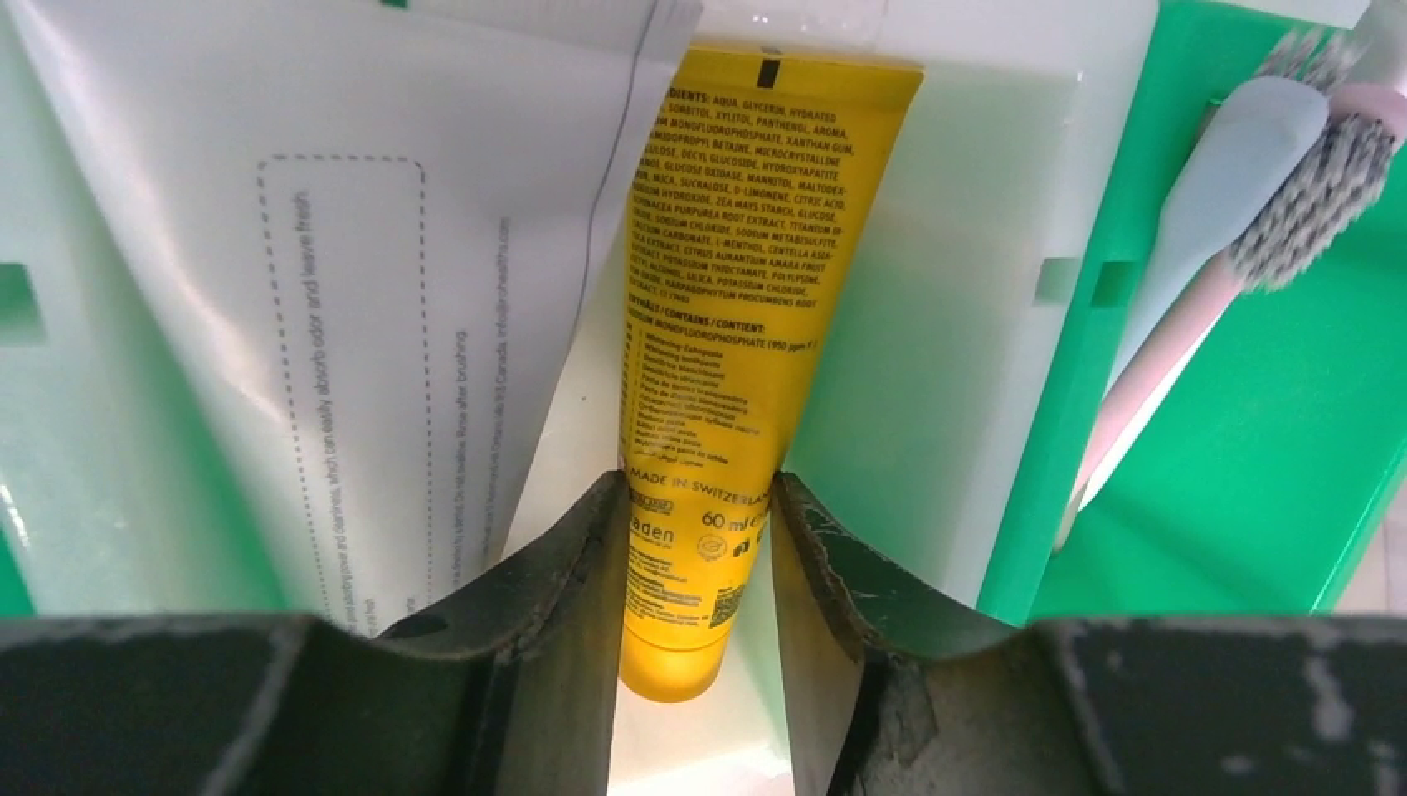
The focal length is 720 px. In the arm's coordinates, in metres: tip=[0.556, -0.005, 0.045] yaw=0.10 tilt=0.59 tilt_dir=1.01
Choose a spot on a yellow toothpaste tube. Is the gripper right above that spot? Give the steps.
Yellow toothpaste tube: at (778, 123)
Spot straight below the gripper: (699, 485)
Gap right in the image ≈ -0.003 m
Gap up in the image ≈ 0.073 m
Image right, in the arm's axes = (cos(yaw), sin(yaw)) = (cos(0.10), sin(0.10)) = (0.995, 0.100)
Image up, in the arm's axes = (-sin(yaw), cos(yaw)) = (-0.100, 0.995)
Move = gap right · image right + gap up · image up = -0.003 · (0.995, 0.100) + 0.073 · (-0.100, 0.995) = (-0.010, 0.072) m
Target = tip + move = (0.556, -0.005) + (-0.010, 0.072) = (0.546, 0.067) m
Length of the move = √((-0.010)² + 0.072²) = 0.073 m
Lined up (within 0.02 m)? 0.073 ≥ 0.02, so no
